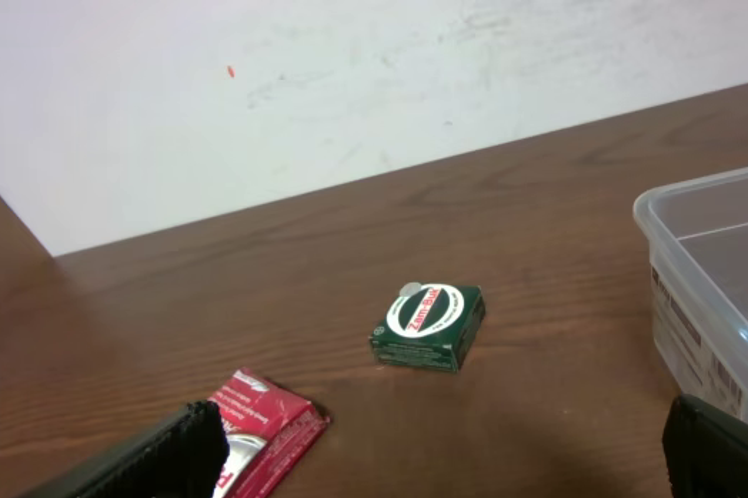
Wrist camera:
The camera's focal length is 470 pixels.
Which way along the left-right axis of the frame is the red packet from the hand?
[A] left
[B] right
[A] left
Going by the photo, to move the small green box @ (424, 333) to where the red packet is, would you go right or left?
[A] right
[B] left
[B] left
Which vertical direction, in this photo, should the gripper move to put distance between itself and the red packet?
[A] down
[B] up
[B] up
Determine whether the red packet is down or up from the small green box @ (424, 333) in the image.
[A] down
[B] up
[A] down
